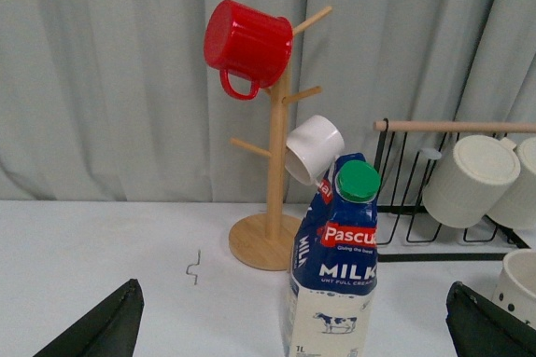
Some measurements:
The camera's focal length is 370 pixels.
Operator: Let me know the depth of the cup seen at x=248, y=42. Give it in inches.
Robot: 13.9 in or so.
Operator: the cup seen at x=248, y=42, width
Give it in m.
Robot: Around 0.088 m across.
